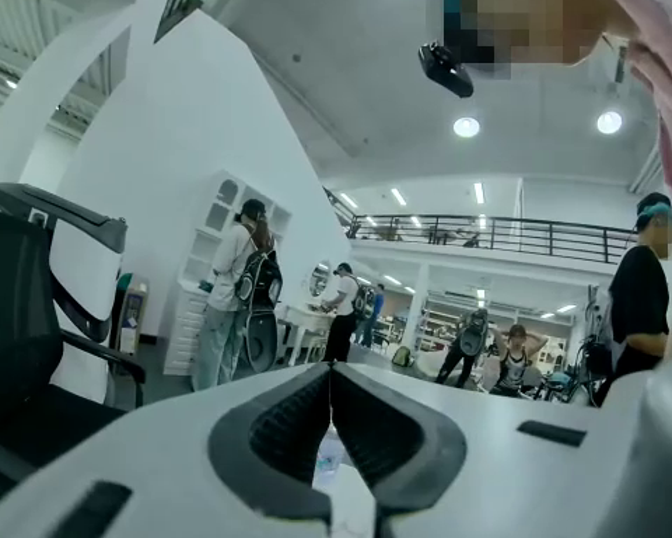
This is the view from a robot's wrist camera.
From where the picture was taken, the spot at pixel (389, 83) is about 3.69 meters away.
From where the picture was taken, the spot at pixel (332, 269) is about 3.46 meters away.
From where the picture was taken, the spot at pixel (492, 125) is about 3.76 meters away.
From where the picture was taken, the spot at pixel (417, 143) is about 5.17 meters away.
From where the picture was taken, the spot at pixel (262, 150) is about 2.15 meters away.
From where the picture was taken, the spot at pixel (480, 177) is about 4.44 meters away.
